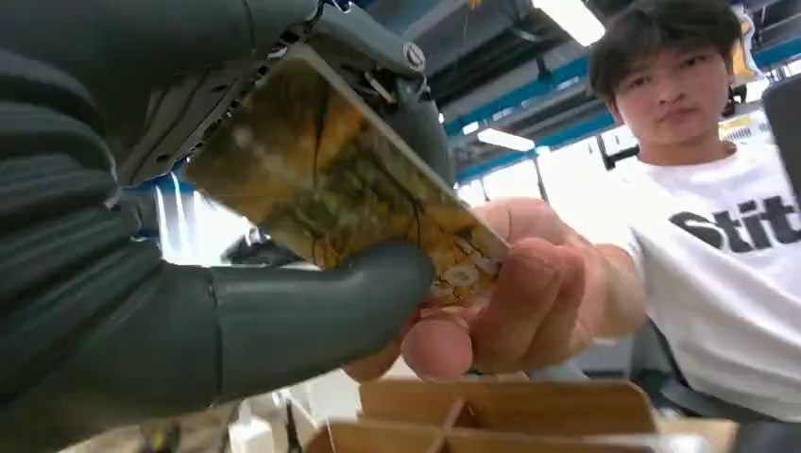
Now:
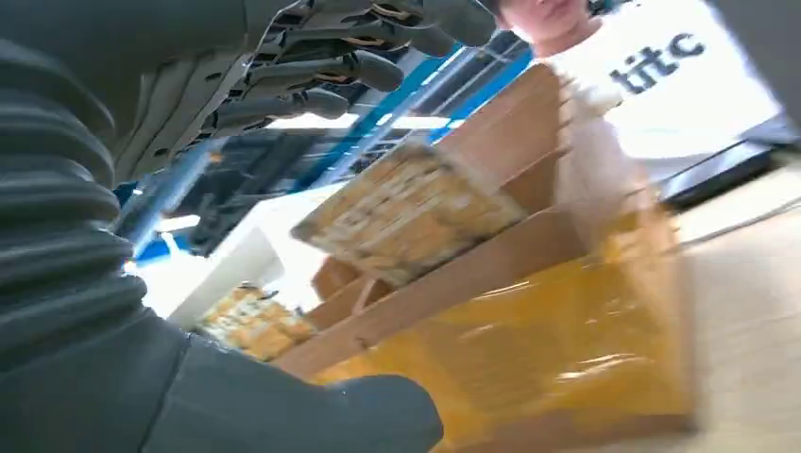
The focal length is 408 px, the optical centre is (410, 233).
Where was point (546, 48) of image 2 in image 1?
[650, 151]
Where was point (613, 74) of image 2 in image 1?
[720, 215]
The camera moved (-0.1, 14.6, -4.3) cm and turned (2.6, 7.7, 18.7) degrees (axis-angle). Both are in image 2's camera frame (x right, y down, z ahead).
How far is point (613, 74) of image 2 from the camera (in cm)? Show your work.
In image 1: (720, 215)
Lens distortion: small
Corrected for the turn = (720, 215) rotated by (-2.6, -7.7, -18.7) degrees = (624, 153)
Disparity in y = 153 - 74 = 79 px
Pixels from centre = 153 - 233 = -80 px
Depth = (focal length × move down - pixels from centre × move ahead) / disparity = (408 × 14.6 - (-80) × (-4.3)) / 79 = (5956.8 - 344) / 79 = 5612.8 / 79 = 71.0 cm
